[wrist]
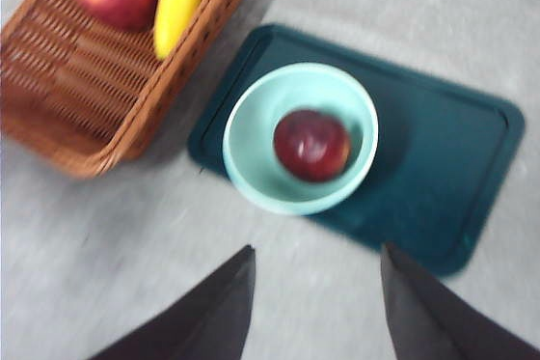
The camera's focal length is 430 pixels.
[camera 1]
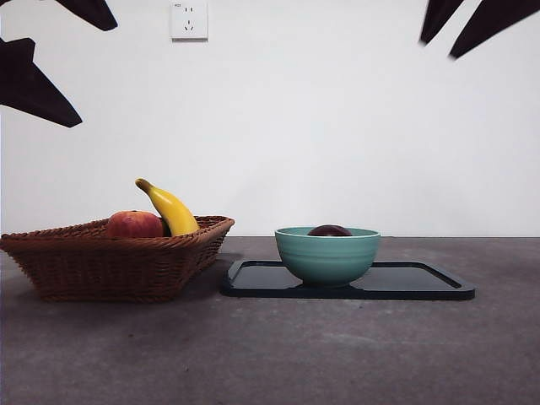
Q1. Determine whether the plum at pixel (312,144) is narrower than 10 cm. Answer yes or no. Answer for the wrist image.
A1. Yes.

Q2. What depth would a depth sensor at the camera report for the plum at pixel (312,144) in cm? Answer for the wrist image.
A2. Close to 32.6 cm.

